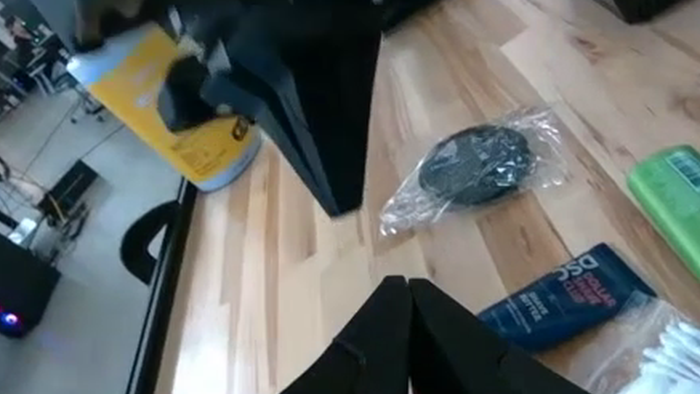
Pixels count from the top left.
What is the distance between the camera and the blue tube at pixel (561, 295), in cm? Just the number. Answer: 27.0
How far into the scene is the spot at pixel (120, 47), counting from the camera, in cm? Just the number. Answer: 55.5
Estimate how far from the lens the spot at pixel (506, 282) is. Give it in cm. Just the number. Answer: 31.2
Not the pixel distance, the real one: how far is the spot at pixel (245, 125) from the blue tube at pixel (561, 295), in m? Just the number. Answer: 0.488
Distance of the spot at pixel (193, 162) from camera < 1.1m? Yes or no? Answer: yes
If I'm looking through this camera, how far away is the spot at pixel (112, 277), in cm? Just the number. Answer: 306.3
